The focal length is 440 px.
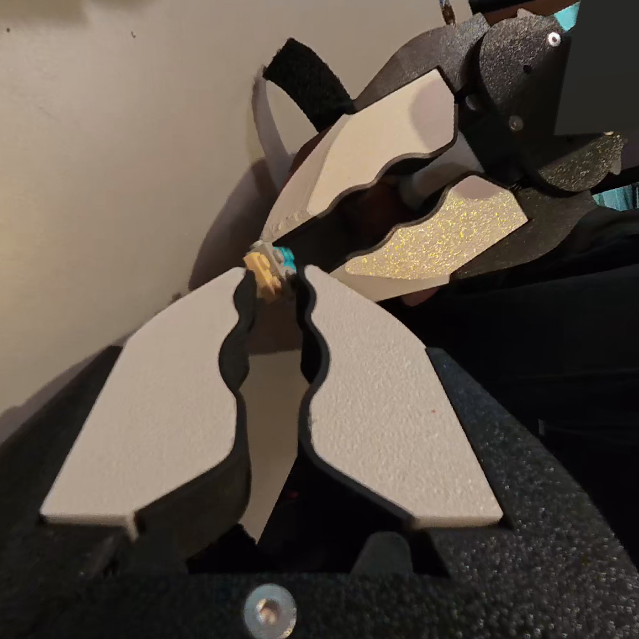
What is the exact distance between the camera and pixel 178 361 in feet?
0.287

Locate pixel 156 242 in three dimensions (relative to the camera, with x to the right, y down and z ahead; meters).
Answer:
(-0.065, -0.030, 0.166)

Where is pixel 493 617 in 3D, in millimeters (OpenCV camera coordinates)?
(18, 33, 52)

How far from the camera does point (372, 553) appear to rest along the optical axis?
60 mm

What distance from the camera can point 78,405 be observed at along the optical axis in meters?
0.076

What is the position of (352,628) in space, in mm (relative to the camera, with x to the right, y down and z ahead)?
(3, 33, 49)

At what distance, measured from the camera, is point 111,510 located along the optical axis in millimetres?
61

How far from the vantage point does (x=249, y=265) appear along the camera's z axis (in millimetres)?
137

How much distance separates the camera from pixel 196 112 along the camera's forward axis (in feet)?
0.616

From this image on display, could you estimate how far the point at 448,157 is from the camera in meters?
0.191

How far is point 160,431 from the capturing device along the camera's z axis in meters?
0.073

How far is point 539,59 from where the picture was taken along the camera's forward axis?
178mm
